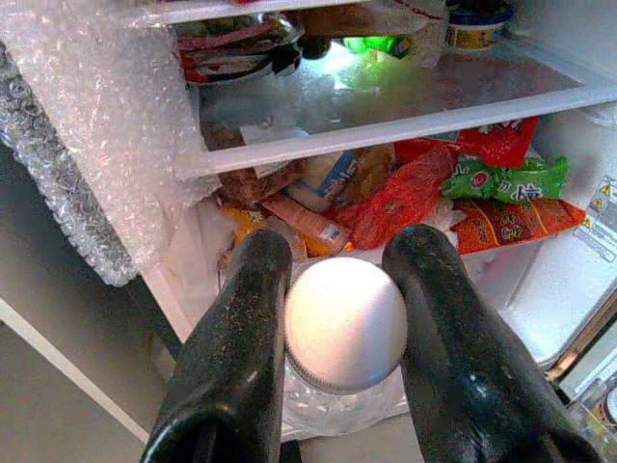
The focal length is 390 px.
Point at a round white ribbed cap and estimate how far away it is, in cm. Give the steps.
Position in the image: (345, 318)
Edge pixels: (346, 258), (346, 393)
Apparent size = 393 − 258 = 135 px
Physical size ≈ 2.9 cm
Depth = focal length × physical size ÷ apparent size = 390 × 2.9 ÷ 135 = 8.4 cm
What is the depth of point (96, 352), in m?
0.556
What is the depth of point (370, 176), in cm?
62.2
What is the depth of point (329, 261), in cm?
9.0
